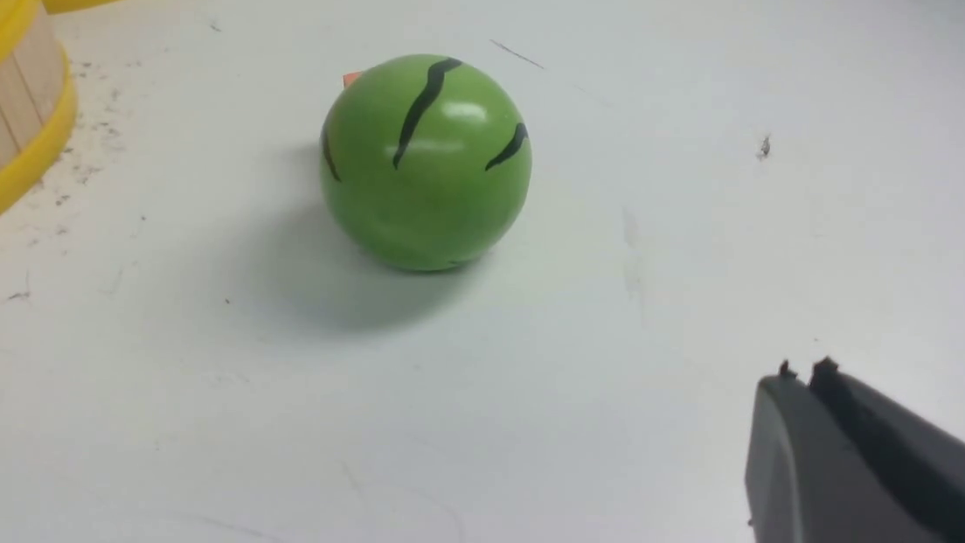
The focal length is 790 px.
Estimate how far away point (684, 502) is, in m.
0.234
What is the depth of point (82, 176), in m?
0.339
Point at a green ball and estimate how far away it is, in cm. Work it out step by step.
Location: (425, 135)
Opposite edges: (426, 55), (426, 270)
Size in the image = 270 − 55 = 215 px
True size ≈ 7.4 cm
Distance = focal length × true size / size in the image = 790 × 7.4 / 215 = 27.2 cm
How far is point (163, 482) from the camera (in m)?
0.234
